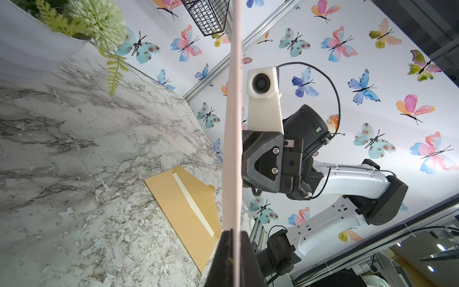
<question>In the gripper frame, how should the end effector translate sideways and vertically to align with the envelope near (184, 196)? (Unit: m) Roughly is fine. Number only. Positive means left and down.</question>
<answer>(+0.12, +0.21)</answer>
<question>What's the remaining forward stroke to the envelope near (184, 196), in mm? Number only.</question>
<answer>257</answer>
